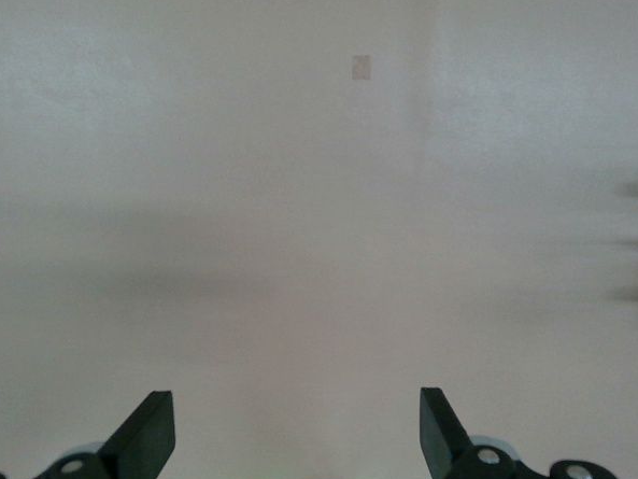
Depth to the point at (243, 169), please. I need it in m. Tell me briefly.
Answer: 0.555 m.
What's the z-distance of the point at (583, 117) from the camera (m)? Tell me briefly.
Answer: Depth: 0.546 m.
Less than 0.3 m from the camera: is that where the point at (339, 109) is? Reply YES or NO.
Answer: NO.
